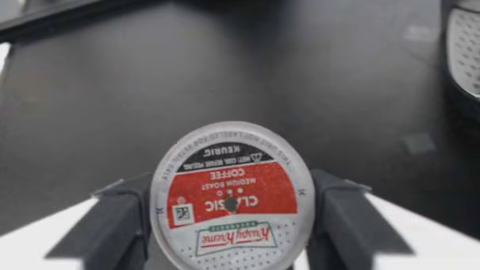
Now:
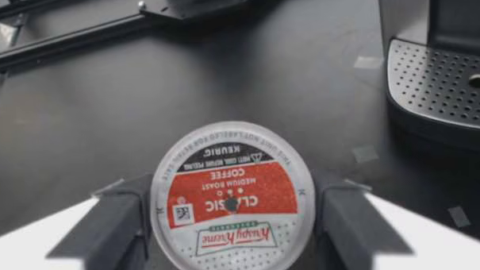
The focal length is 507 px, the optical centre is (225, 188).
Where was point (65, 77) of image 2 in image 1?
[79, 48]
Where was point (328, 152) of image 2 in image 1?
[375, 142]
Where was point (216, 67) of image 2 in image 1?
[245, 37]
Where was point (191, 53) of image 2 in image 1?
[217, 21]
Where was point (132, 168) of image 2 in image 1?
[153, 155]
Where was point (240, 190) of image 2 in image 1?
moved
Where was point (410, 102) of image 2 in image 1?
[476, 85]
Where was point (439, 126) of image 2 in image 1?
out of view
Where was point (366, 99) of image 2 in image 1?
[419, 78]
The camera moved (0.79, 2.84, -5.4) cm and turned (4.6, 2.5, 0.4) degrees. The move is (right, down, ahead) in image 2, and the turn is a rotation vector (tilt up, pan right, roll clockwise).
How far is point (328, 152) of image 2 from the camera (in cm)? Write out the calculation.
Match in image 1: (375, 142)
Lens distortion: small
Corrected for the turn = (375, 142) rotated by (-4.6, -2.5, -0.4) degrees = (350, 182)
Shift in y = 182 - 152 = 30 px
Pixels from centre = 182 - 188 = -6 px
Depth = (focal length × move down - pixels from centre × move ahead) / shift = (507 × 2.84 - (-6) × (-5.4)) / 30 = (1439.88 - 32.4) / 30 = 1407.48 / 30 = 46.9 cm
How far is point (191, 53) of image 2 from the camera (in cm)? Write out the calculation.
Match in image 1: (217, 21)
Lens distortion: small
Corrected for the turn = (217, 21) rotated by (-4.6, -2.5, -0.4) degrees = (194, 65)
Shift in y = 65 - 53 = 12 px
Pixels from centre = 65 - 188 = -123 px
Depth = (focal length × move down - pixels from centre × move ahead) / shift = (507 × 2.84 - (-123) × (-5.4)) / 12 = (1439.88 - 664.2) / 12 = 775.68 / 12 = 64.6 cm
